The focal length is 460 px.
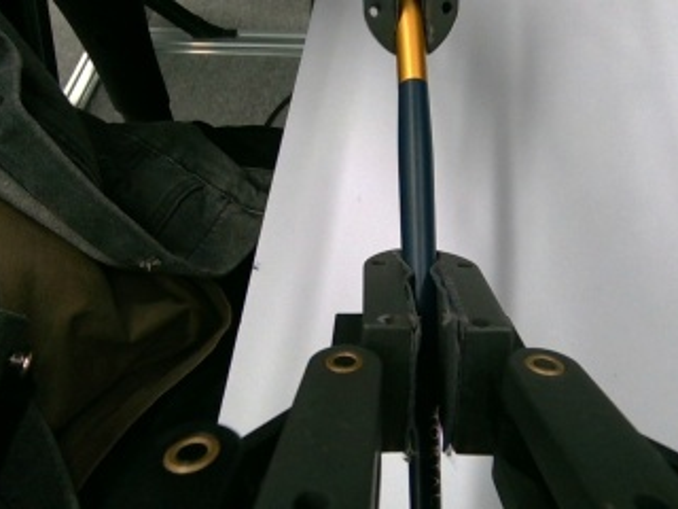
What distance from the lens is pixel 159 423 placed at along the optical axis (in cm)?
28.7

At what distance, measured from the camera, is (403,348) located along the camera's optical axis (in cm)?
7.4

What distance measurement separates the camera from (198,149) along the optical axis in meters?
0.354

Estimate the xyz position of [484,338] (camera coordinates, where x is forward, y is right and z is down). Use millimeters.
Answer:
(71, 23, 13)

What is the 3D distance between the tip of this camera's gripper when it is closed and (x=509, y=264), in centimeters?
10.7

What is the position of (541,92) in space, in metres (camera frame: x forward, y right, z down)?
(0.243, 0.110, -0.088)

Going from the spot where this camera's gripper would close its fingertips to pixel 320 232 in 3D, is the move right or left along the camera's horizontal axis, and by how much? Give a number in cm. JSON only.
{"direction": "left", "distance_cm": 2.5}

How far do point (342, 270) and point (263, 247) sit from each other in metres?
0.040

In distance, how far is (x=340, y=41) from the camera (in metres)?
0.281

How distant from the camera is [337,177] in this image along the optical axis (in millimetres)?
234

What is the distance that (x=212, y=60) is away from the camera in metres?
1.276

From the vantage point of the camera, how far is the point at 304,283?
0.689 ft

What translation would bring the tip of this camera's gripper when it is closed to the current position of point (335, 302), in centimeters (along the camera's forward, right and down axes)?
(9.2, -1.8, 1.4)

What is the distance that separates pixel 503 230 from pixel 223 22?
138.2cm

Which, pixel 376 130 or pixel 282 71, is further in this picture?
pixel 282 71

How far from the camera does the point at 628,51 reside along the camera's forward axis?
0.248m

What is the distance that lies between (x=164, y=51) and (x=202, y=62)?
5.05 inches

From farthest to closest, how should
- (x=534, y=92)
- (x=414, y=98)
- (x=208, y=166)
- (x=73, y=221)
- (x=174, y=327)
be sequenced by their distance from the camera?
(x=208, y=166) → (x=174, y=327) → (x=73, y=221) → (x=534, y=92) → (x=414, y=98)

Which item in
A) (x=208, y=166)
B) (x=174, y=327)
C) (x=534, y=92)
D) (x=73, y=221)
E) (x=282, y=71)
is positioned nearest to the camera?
(x=534, y=92)

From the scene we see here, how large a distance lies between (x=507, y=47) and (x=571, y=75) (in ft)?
0.131

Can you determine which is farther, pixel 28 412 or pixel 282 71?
pixel 282 71

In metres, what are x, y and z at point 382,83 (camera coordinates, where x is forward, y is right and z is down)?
(0.260, 0.025, -0.097)

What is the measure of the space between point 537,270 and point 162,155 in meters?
0.281

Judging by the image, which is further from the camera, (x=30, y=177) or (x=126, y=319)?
(x=126, y=319)

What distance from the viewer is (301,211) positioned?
0.228 meters

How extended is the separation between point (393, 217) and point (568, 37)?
15.8cm

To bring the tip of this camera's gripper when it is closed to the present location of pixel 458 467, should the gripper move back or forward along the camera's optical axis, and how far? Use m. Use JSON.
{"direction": "forward", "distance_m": 0.055}
